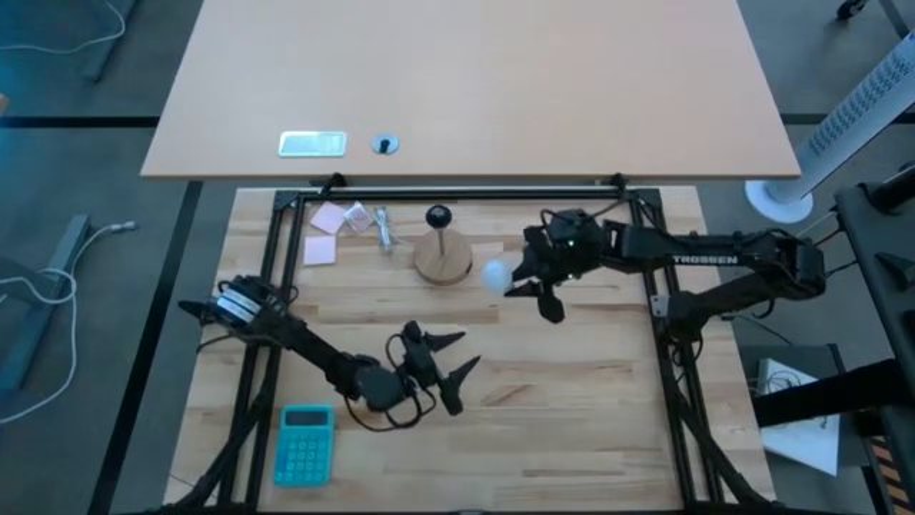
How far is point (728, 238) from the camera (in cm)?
69.2
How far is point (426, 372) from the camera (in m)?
0.786
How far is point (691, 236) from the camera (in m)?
0.717
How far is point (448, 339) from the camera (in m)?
0.867
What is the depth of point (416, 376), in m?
0.784
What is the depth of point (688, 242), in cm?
71.4
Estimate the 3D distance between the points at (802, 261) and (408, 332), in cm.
65.3
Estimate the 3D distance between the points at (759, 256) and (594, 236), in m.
0.235
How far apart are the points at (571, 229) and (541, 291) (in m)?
0.147
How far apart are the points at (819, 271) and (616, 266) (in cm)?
28.4
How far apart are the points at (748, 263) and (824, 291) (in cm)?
11.9
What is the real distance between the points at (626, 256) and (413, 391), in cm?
43.5
